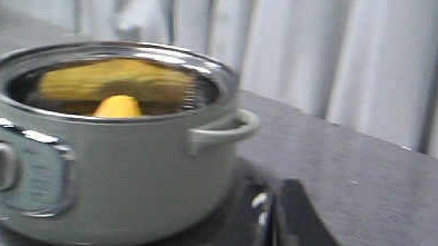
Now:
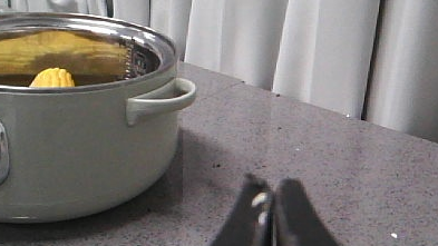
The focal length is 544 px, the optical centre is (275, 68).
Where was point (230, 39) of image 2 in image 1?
[287, 66]
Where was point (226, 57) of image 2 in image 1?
[284, 84]
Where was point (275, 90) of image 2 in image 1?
[332, 120]
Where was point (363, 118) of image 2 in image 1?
[424, 152]
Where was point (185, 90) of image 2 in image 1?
[245, 121]
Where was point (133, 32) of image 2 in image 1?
[196, 62]
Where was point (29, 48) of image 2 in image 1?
[98, 75]
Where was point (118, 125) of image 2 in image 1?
[179, 155]
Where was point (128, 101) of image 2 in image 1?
[190, 132]
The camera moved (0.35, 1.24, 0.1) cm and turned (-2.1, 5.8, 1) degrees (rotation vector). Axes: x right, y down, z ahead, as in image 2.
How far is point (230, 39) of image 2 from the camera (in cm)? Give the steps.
In image 1: (287, 66)
Lens distortion: small
With the camera's turn undone = (287, 66) rotated by (2.1, -5.8, -1) degrees = (232, 46)
Shift in y = 46 - 39 = 7 px, too small to triangulate
Depth by eye ~ 89.7 cm
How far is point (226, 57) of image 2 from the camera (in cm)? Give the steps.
In image 1: (284, 84)
Lens distortion: small
With the camera's turn undone = (284, 84) rotated by (2.1, -5.8, -1) degrees = (229, 64)
Shift in y = 64 - 57 = 7 px, too small to triangulate
Depth by eye ~ 91.2 cm
